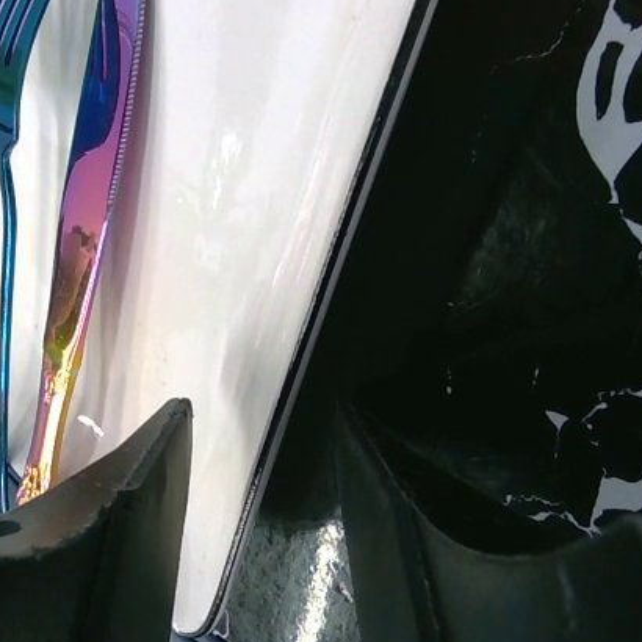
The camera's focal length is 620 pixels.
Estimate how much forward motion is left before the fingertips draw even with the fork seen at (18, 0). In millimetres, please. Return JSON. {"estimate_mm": 68}
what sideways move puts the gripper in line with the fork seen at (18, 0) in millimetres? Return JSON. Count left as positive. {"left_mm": 56}
